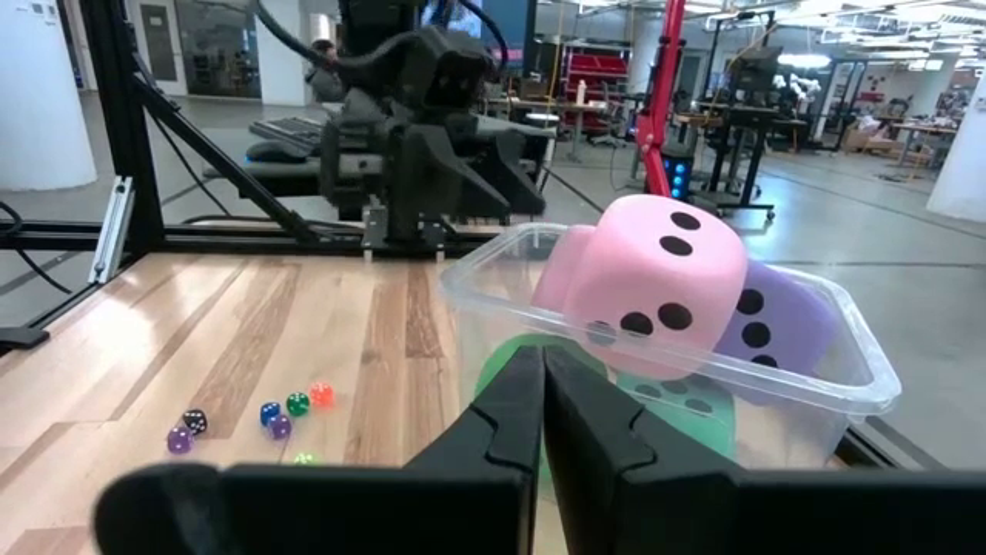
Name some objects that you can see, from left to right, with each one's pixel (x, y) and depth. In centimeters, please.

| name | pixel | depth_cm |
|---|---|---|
| small purple die | [179, 441] | 36.3 |
| small black die | [196, 420] | 38.5 |
| black computer mouse | [279, 151] | 101.8 |
| small purple die | [279, 427] | 38.7 |
| small green die | [298, 403] | 41.4 |
| small orange die | [321, 393] | 43.3 |
| pink plush die | [653, 269] | 25.0 |
| green plush die | [697, 406] | 27.5 |
| clear plastic bin | [757, 417] | 26.4 |
| purple plush die | [778, 322] | 31.5 |

